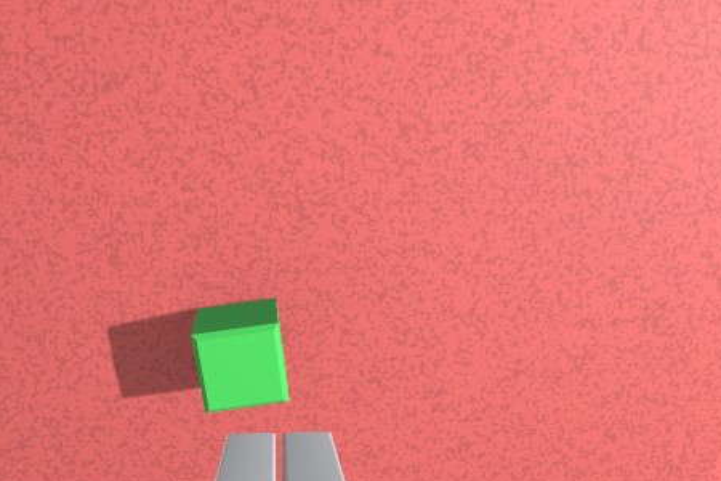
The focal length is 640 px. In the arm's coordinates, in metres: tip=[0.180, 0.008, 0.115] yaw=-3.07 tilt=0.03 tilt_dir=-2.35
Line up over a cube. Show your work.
Cube: at (239, 355)
Where the gripper would land: (269, 292)
Offset right in the picture: about -0.009 m
Offset up in the picture: about -0.010 m
Picture right, in the arm's axes = (cos(yaw), sin(yaw)) = (cos(-3.07), sin(-3.07)) = (-0.997, -0.072)
Picture up, in the arm's axes = (-sin(yaw), cos(yaw)) = (0.072, -0.997)
Move = offset right * picture right + offset up * picture up = -0.009 * (-0.997, -0.072) + (-0.010) * (0.072, -0.997) = (0.008, 0.011) m
Goal = tip + move = (0.180, 0.008) + (0.008, 0.011) = (0.188, 0.019) m
Length of the move = sqrt(0.008^2 + 0.011^2) = 0.014 m
Lined up already (within 0.02 m)? 0.014 < 0.02, so yes
